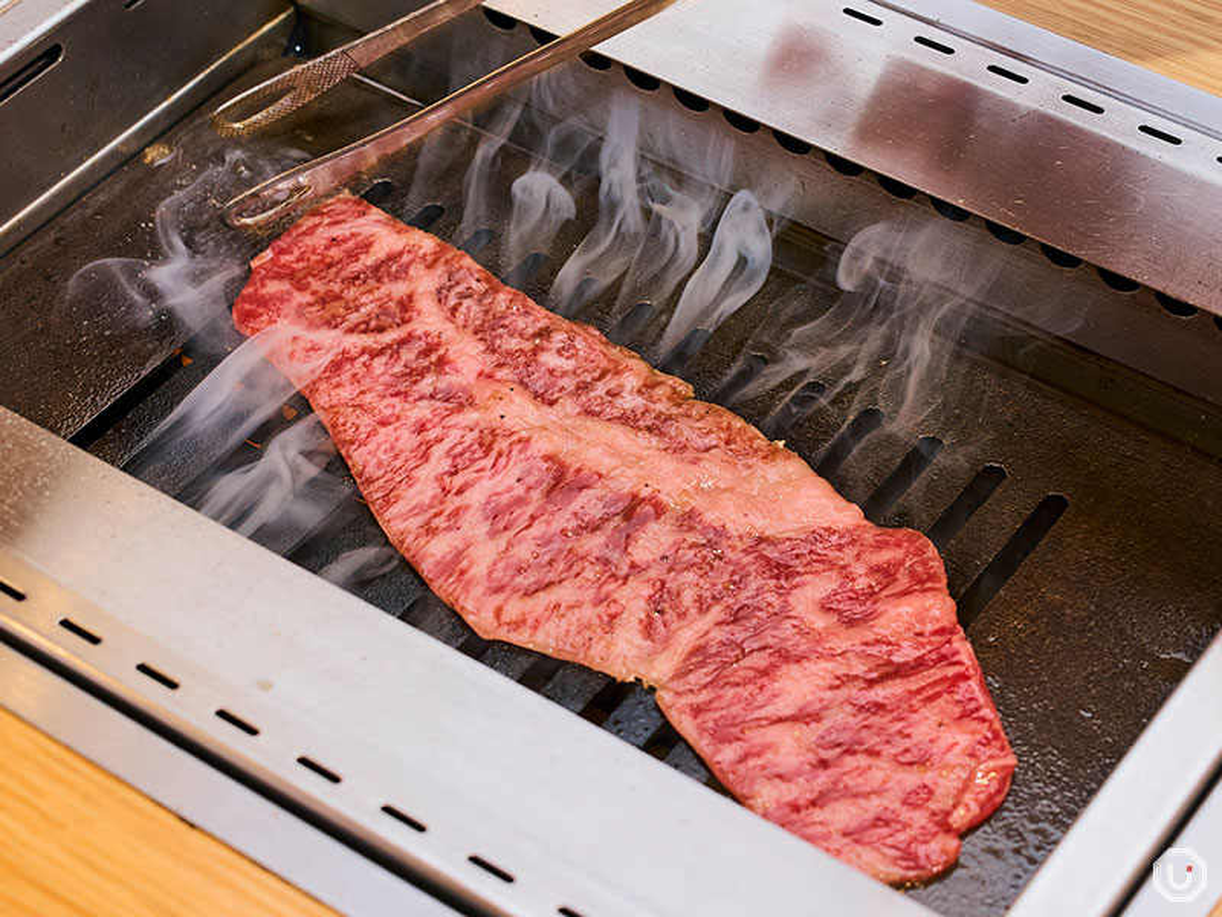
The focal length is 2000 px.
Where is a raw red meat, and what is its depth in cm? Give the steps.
Position in the image: (637, 540)
Edges: (265, 252), (992, 809)
Size in pixels = √((992 - 265)² + (809 - 252)²) = 916 px
True size ≈ 22.0 cm
Depth = focal length × true size / size in pixels = 2000 × 22.0 / 916 = 48.0 cm
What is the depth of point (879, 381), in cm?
51.0
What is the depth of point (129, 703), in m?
0.40
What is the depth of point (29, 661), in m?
0.41
